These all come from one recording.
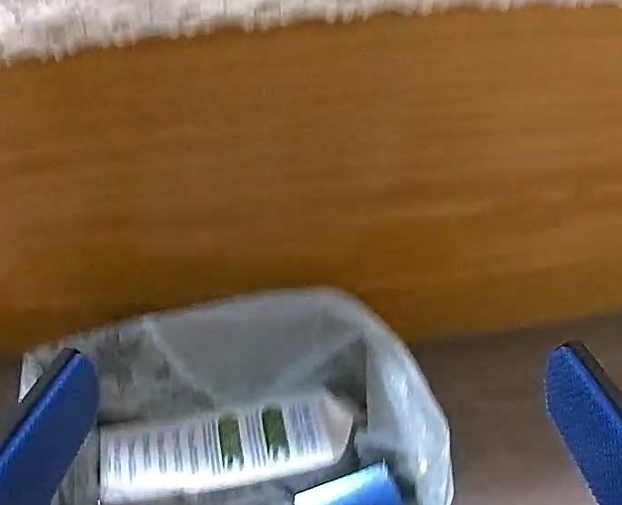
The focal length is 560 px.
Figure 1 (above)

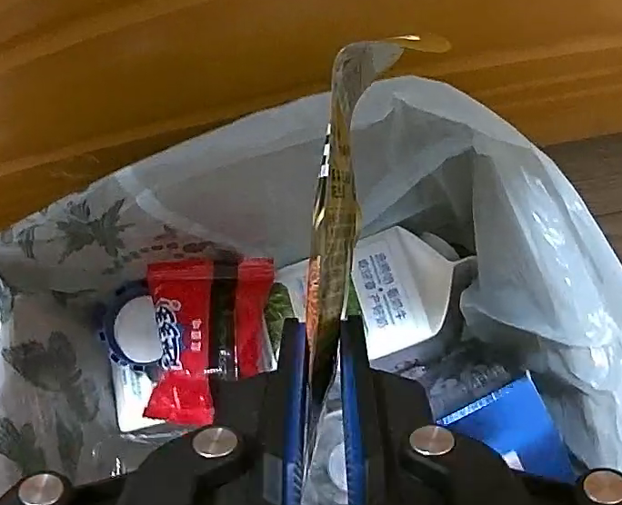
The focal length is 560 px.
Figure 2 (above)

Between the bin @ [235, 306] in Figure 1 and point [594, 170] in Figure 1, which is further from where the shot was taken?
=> I think the bin @ [235, 306] in Figure 1.
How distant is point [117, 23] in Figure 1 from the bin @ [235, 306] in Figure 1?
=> Somewhere around 20.4 centimetres.
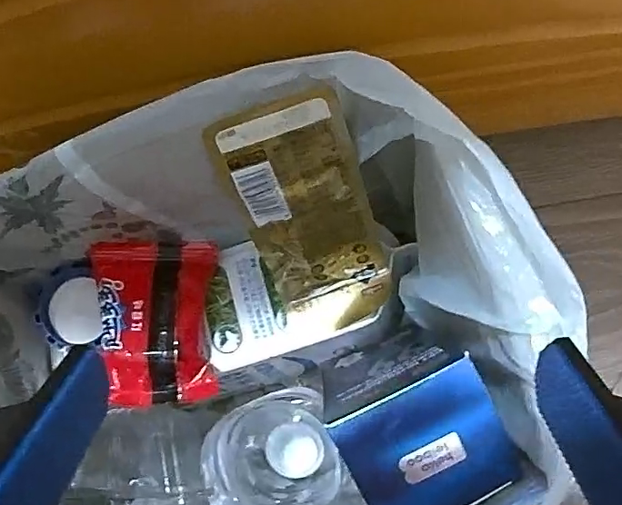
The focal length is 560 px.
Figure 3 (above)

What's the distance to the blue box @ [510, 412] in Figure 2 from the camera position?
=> Maybe 19.2 centimetres.
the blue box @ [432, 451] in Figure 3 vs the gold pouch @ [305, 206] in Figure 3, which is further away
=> The gold pouch is further away.
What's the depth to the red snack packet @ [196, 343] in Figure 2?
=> It's roughly 28.1 centimetres from the lens.
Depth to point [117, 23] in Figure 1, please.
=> Looks like 20.9 centimetres.
